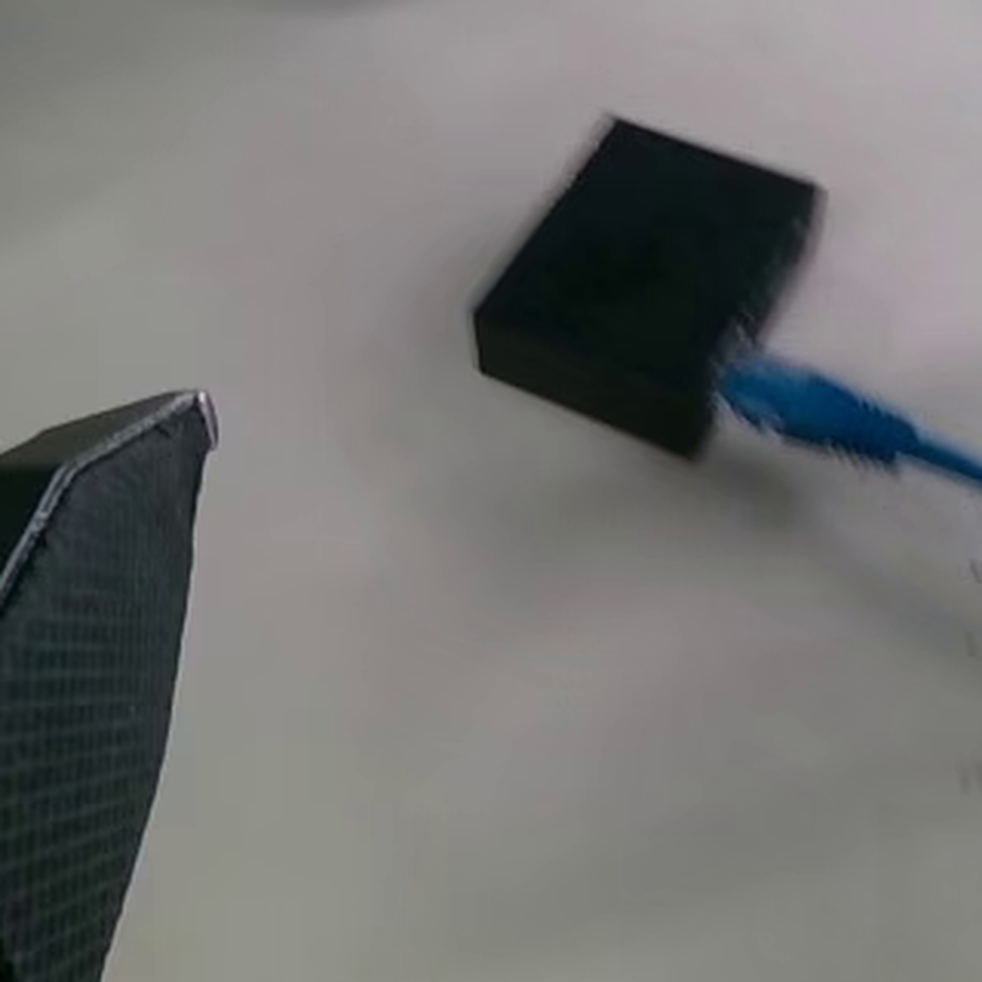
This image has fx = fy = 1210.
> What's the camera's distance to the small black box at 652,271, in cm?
roughly 20.3 cm
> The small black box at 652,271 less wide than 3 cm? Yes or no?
no
